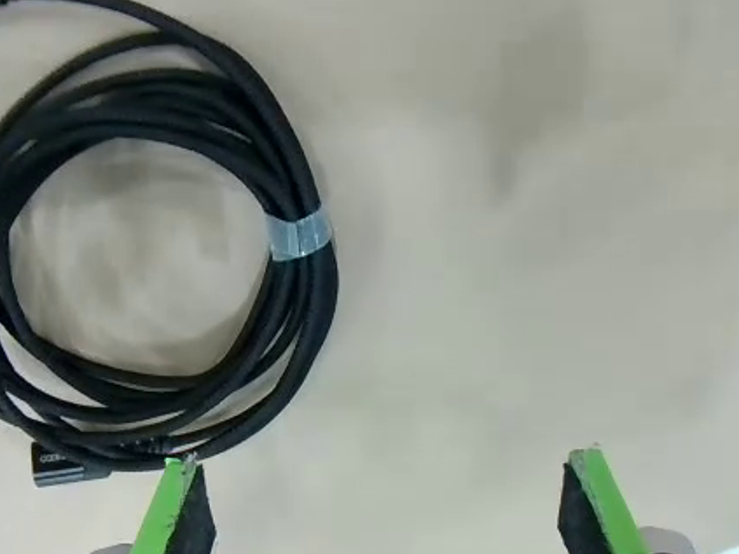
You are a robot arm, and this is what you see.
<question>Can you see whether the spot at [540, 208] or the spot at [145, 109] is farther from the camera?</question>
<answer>the spot at [540, 208]</answer>
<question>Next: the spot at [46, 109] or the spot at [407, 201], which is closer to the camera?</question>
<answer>the spot at [46, 109]</answer>
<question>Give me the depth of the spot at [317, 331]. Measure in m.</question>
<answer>0.209 m</answer>
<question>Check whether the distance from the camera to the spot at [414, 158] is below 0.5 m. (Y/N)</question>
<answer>Y</answer>
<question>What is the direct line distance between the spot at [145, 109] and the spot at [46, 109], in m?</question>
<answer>0.032 m</answer>
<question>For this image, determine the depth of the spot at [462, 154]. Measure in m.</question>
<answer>0.202 m</answer>
